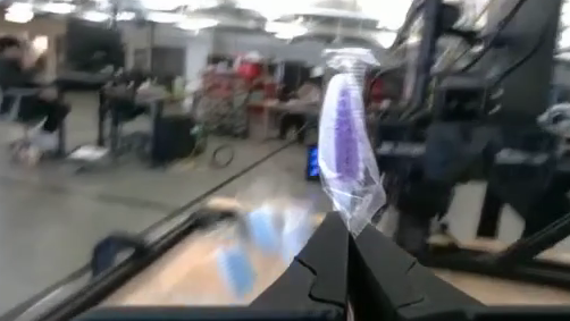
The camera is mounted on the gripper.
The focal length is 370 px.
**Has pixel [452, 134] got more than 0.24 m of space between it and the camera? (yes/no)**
yes

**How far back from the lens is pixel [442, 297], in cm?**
approximately 5.8 cm

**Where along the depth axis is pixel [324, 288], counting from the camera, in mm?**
approximately 63 mm

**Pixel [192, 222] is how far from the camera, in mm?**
approximately 671 mm

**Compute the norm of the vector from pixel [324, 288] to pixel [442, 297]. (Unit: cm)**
approximately 2.0 cm

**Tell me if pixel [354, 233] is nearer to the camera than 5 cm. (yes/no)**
no

